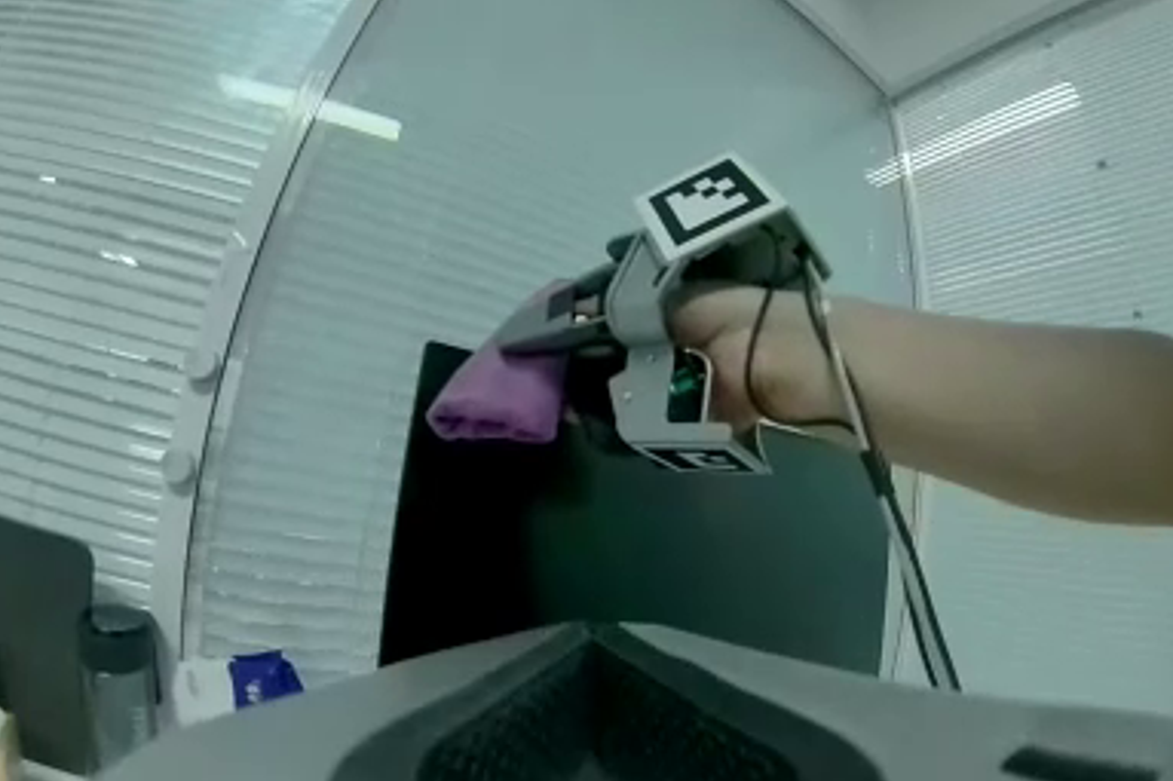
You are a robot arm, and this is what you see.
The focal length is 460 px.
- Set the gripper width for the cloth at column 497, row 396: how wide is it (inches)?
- Something like 3.2 in.
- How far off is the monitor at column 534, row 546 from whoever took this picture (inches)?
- Somewhere near 13.0 in.
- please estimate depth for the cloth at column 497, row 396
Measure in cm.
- 29.4 cm from the camera.
